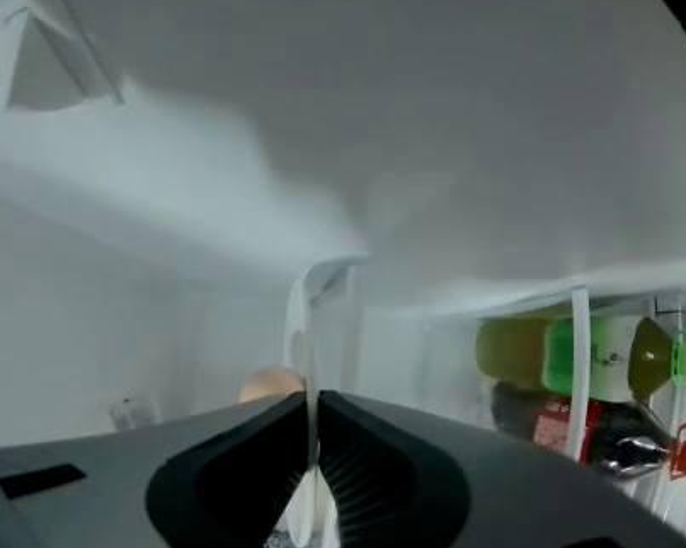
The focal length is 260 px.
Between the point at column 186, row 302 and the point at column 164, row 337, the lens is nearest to the point at column 164, row 337.
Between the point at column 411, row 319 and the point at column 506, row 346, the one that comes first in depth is the point at column 506, row 346.
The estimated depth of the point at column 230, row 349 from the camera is thirty-five centimetres.
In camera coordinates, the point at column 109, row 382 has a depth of eighteen centimetres.
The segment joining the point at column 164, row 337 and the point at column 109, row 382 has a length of eleven centimetres.
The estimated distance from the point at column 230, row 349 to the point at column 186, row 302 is ten centimetres.
